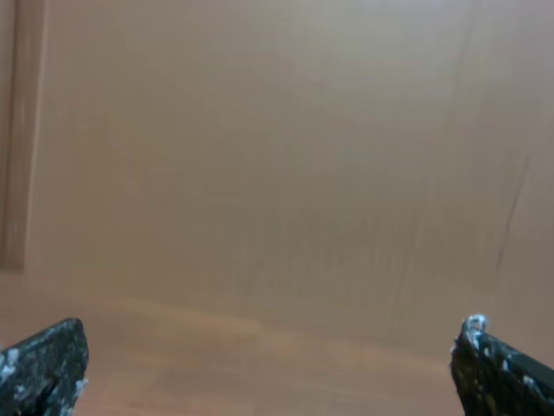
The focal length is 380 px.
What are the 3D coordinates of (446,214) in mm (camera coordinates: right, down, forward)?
(274, 10, 607)

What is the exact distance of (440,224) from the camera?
0.610 m

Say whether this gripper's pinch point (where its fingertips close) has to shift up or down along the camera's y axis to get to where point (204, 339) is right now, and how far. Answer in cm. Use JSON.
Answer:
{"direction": "down", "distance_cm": 16.3}

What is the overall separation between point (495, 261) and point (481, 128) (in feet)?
0.711

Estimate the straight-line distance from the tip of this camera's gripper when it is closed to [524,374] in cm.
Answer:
5.4

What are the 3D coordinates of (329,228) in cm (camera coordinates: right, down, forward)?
(8.7, 3.4, 62.4)

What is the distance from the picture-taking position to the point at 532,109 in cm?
57.2

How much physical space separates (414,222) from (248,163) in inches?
11.35

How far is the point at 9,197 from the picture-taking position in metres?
0.665

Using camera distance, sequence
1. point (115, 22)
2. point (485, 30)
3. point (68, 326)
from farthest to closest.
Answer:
1. point (115, 22)
2. point (485, 30)
3. point (68, 326)

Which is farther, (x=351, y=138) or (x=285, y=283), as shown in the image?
(x=285, y=283)

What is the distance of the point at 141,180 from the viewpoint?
638 millimetres

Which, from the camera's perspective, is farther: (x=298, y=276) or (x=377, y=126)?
(x=298, y=276)

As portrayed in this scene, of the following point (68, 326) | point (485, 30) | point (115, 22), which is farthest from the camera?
point (115, 22)

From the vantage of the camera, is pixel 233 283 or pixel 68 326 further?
pixel 233 283

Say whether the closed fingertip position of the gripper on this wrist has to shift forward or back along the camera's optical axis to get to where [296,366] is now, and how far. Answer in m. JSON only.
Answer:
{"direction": "forward", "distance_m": 0.432}

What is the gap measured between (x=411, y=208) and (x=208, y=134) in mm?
353

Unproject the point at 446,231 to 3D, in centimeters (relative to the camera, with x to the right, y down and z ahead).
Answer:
(27.6, 3.9, 61.1)

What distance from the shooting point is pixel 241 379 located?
48.3cm

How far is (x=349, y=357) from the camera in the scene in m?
0.572

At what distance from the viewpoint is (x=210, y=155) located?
622 mm

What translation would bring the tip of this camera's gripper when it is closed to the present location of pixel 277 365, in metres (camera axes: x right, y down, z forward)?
(0.002, 0.187, 0.429)

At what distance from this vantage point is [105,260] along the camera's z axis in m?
0.666

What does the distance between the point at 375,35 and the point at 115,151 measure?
461 mm

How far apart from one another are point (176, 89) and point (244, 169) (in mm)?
170

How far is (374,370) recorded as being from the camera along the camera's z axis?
54.7 centimetres

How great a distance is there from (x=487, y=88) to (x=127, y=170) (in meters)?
0.593
